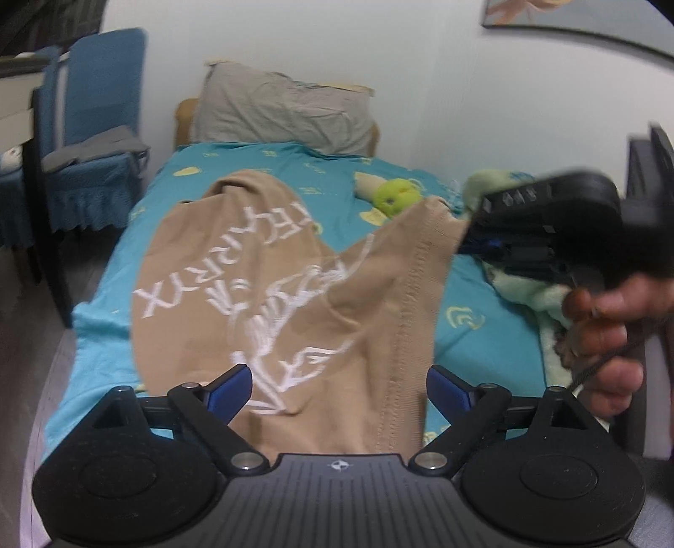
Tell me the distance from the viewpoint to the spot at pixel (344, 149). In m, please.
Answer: 1.131 m
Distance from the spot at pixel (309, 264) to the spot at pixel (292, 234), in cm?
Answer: 5.1 cm
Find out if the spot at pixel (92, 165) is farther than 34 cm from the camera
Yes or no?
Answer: yes
